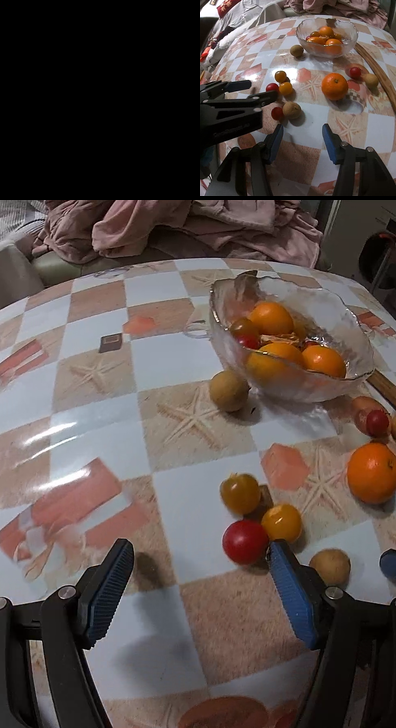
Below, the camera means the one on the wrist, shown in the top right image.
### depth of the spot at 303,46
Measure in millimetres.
About 151 millimetres from the camera.

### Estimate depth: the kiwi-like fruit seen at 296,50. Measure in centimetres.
About 16.4 centimetres from the camera.

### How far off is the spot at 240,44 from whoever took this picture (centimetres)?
Close to 30.9 centimetres.

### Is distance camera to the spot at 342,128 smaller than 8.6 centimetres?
no

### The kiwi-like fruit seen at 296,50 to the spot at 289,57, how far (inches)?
approx 1.1 inches

